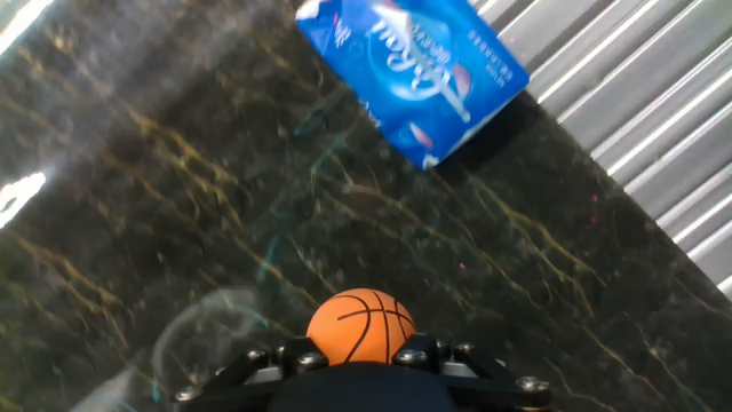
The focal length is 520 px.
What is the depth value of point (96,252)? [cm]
42.6 cm.

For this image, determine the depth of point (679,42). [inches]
15.0 in.

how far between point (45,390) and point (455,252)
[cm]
37.9 cm.

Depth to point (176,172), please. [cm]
40.9 cm.

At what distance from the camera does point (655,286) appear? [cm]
41.8 cm.

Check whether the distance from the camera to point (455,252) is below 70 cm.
Yes.

